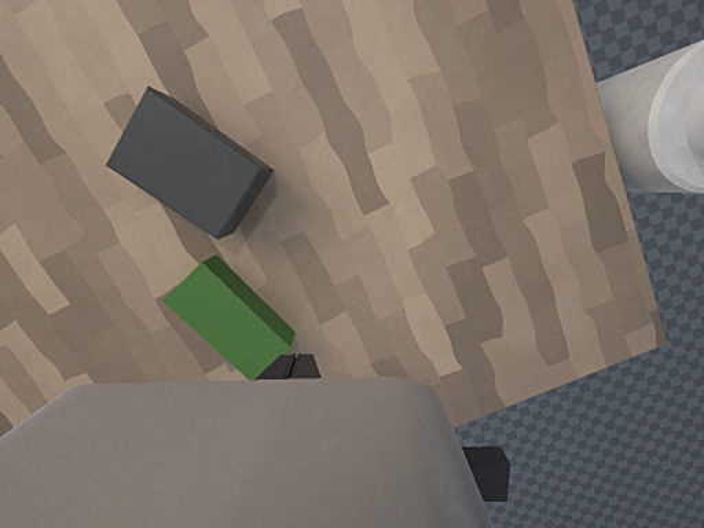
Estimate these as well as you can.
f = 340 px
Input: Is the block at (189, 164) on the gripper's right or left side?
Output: Left.
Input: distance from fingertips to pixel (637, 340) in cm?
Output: Approximately 26.4cm.
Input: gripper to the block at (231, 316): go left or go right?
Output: Left.
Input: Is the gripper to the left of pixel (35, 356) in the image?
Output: No.
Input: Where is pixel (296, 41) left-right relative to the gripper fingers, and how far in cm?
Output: Left 1.5cm.
